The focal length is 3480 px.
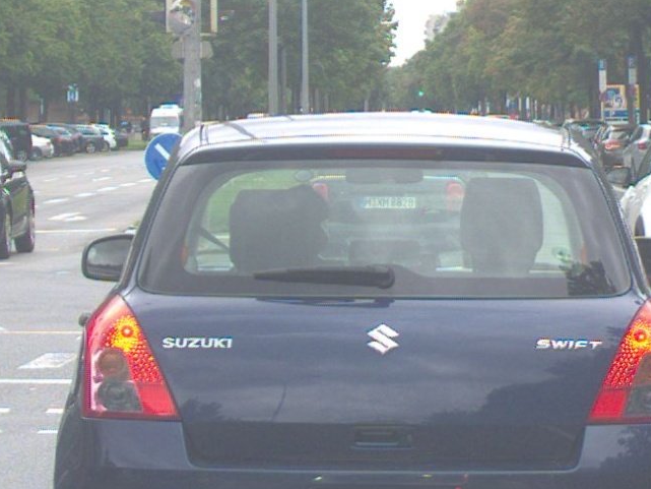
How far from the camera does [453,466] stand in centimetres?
827

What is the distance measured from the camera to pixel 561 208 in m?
9.42

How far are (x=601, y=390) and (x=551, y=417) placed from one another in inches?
5.5

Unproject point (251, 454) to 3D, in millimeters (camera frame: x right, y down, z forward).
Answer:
(-174, 493, 8249)

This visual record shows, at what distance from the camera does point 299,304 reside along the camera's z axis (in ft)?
27.4

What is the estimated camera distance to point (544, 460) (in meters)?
8.27

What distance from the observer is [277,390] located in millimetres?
8292

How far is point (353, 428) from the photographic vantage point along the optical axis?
27.1ft

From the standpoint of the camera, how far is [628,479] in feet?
27.2

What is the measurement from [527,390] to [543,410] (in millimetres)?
61

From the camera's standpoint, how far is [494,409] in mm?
8280

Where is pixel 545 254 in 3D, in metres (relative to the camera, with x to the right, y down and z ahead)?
(0.55, 0.03, 8.66)

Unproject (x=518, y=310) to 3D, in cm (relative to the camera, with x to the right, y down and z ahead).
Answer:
(46, 15, 824)

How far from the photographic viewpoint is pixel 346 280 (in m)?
8.80
